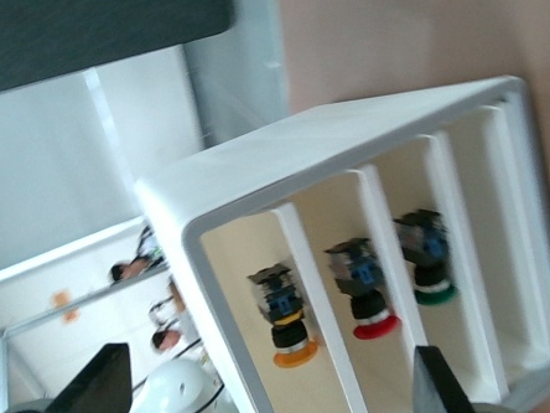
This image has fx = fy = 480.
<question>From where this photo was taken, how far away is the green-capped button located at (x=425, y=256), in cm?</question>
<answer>Around 39.5 centimetres</answer>
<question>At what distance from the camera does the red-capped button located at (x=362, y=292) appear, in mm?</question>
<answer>Around 382 millimetres</answer>
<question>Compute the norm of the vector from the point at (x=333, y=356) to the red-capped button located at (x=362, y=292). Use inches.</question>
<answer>Around 2.4 inches</answer>
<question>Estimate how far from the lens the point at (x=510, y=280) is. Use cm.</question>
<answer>Around 43.3 centimetres</answer>
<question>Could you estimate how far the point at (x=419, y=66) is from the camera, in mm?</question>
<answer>Around 480 millimetres</answer>
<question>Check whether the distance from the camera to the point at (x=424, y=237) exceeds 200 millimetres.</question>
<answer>Yes</answer>
